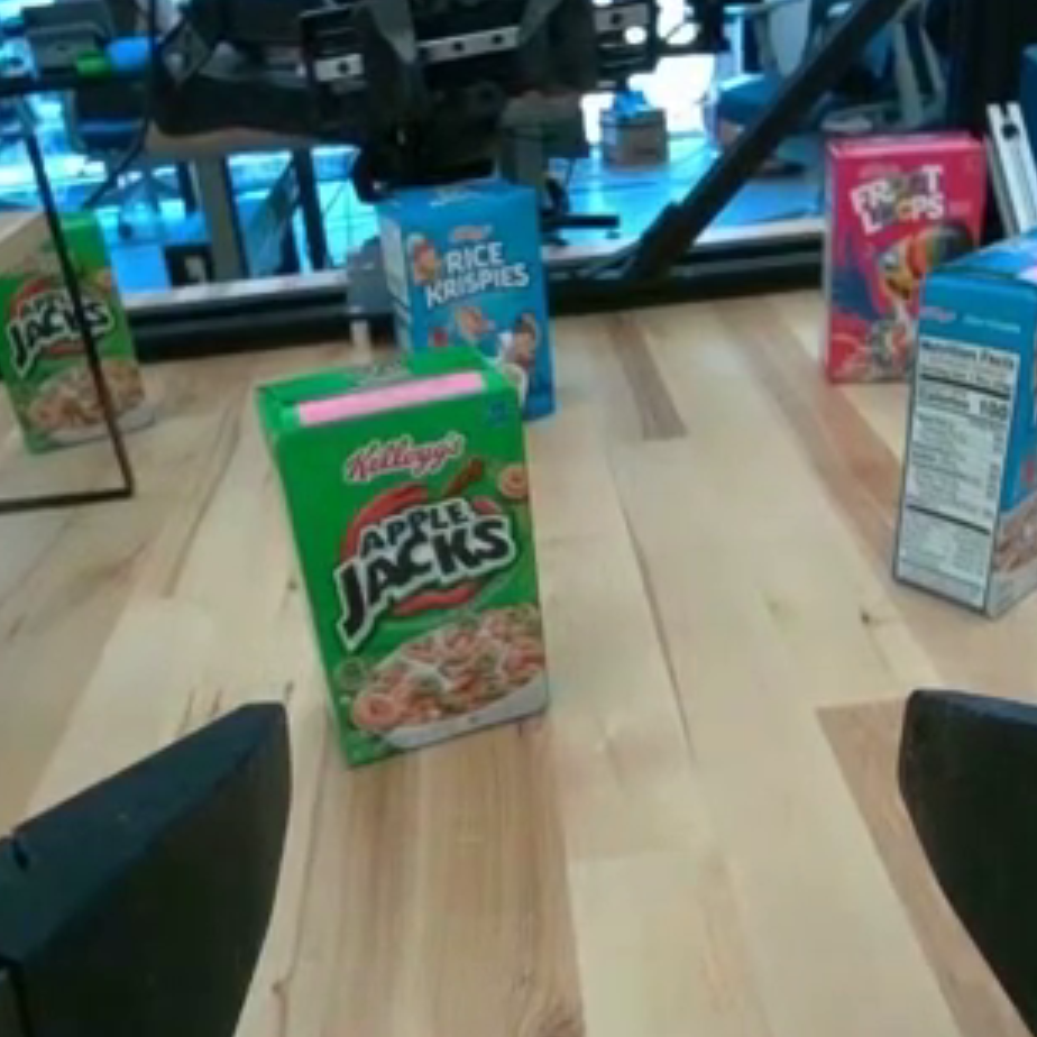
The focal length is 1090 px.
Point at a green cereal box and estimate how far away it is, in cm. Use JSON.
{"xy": [395, 436], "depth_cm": 31.2}
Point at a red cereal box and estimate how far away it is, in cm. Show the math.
Location: (904, 180)
Edges: (905, 136), (905, 375)
Size in pixels = 375 - 136 = 239 px
Physical size ≈ 12.3 cm
Depth = focal length · physical size / size in pixels = 1090 · 12.3 / 239 = 56.1 cm
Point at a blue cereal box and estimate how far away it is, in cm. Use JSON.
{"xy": [1025, 324], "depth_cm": 34.4}
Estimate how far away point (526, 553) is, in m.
0.346
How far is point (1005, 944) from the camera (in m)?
0.089
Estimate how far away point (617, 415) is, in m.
0.597
